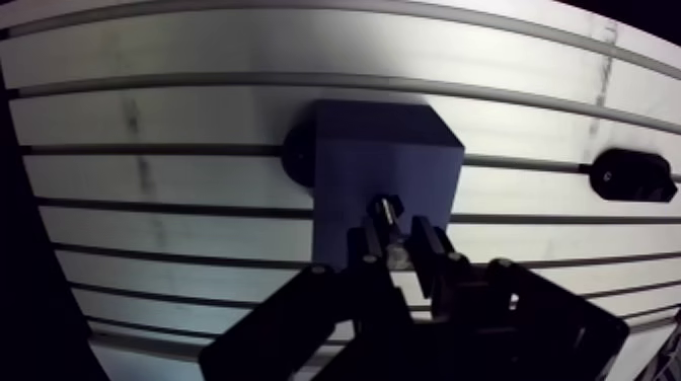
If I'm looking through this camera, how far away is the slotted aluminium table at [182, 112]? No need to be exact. 246 millimeters.
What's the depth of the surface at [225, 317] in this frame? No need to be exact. 344 millimeters.
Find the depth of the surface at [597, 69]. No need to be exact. 226 millimeters.
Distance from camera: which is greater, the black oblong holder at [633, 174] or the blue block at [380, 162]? The black oblong holder.
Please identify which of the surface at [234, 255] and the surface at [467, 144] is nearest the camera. The surface at [467, 144].
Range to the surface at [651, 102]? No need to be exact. 235 millimeters.
